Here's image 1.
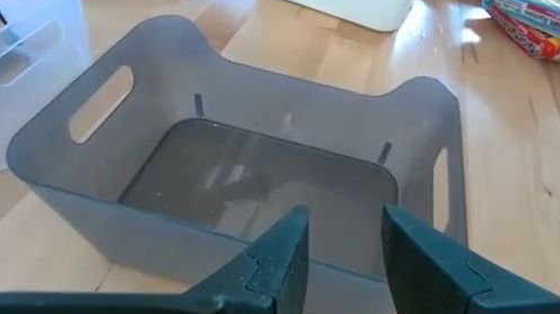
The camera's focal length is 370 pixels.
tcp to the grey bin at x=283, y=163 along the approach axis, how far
15.4 cm

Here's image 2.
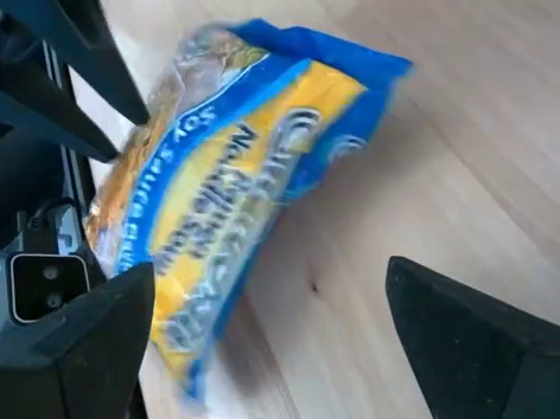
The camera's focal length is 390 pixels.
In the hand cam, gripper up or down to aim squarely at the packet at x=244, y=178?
Up

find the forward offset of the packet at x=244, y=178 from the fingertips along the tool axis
2.8 cm

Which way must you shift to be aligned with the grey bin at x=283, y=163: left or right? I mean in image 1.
Left

